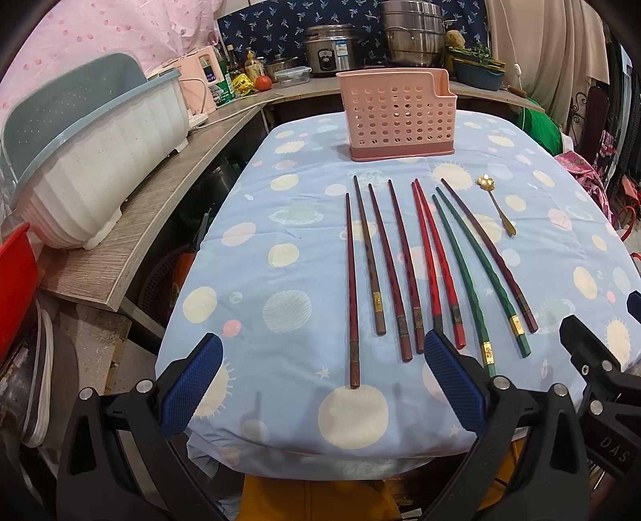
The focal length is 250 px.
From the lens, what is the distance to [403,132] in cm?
33.3

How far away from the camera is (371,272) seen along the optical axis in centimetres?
23.2

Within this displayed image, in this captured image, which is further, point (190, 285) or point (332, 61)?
point (332, 61)

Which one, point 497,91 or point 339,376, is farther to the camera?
point 497,91

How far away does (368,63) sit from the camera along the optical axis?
1.02m

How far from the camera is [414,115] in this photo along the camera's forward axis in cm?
30.8

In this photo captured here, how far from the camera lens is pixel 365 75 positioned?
0.879ft

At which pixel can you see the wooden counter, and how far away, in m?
[132,244], 0.238 m

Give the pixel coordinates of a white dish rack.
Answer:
(92, 160)

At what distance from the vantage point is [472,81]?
0.64 metres

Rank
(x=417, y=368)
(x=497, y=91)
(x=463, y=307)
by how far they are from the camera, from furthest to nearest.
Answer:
(x=497, y=91) > (x=463, y=307) > (x=417, y=368)

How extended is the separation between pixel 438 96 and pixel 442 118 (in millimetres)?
40

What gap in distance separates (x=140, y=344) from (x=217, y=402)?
24.1 centimetres

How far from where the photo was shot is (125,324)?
0.858ft

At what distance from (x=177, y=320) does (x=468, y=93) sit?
1.00m

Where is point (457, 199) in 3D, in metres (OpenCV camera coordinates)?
(0.177, -0.079, 0.279)

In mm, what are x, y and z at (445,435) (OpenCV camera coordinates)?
(92, 129, 129)

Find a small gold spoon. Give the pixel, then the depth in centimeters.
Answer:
[497,204], 26.4 centimeters

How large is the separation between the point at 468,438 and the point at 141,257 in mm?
372

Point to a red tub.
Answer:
(15, 280)

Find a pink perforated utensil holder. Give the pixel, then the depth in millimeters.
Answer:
[400, 116], 313 millimeters

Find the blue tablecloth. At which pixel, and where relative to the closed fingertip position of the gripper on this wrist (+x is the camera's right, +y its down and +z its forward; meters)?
(280, 256), offset (-0.045, -0.038, 0.142)

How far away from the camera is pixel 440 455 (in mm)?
121
